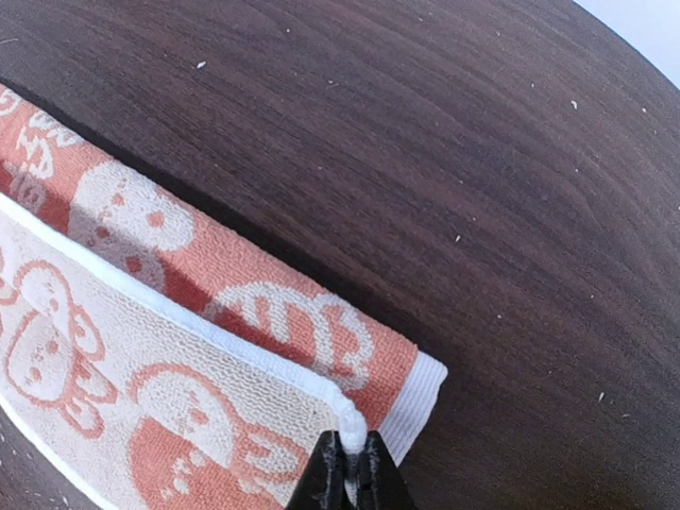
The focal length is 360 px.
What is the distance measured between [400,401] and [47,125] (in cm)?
21.0

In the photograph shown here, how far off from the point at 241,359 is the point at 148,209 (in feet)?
0.222

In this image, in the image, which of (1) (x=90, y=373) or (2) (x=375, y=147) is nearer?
(1) (x=90, y=373)

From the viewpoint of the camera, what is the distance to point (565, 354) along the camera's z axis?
13.8cm

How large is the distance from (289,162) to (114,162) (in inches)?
3.12

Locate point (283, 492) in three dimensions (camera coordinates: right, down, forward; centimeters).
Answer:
(-2.1, 8.2, 10.4)

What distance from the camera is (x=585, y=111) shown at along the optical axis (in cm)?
18.4

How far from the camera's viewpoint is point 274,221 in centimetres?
14.5

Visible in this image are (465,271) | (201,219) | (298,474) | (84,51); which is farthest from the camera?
(84,51)

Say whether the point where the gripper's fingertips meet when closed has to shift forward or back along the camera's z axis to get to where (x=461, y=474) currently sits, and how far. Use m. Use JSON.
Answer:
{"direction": "forward", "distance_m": 0.028}

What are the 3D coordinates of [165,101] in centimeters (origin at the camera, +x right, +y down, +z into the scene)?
(-9.3, -7.8, 15.9)

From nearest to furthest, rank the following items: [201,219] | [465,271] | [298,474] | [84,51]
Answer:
[298,474]
[201,219]
[465,271]
[84,51]

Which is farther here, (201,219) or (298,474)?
(201,219)

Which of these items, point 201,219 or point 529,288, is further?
point 529,288

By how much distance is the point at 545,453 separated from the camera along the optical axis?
0.407 ft

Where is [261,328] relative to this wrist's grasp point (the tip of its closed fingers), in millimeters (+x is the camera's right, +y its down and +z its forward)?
(-28, -30, 20)

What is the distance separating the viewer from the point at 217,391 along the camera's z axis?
107 millimetres

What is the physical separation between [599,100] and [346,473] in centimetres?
26.1

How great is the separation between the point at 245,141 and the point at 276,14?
3.88 inches

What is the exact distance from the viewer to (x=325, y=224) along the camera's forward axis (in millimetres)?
146

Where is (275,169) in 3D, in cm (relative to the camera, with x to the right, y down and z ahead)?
(-3.0, -3.6, 15.2)

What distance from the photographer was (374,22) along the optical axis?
0.186 m

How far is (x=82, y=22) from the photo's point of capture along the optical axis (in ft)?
0.583

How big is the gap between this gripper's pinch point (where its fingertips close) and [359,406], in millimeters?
17

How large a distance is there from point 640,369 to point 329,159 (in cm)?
19.1

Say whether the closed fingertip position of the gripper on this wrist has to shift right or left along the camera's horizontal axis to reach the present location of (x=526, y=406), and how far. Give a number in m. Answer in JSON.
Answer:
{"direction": "right", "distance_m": 0.075}

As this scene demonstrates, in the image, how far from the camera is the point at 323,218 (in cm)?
14.7
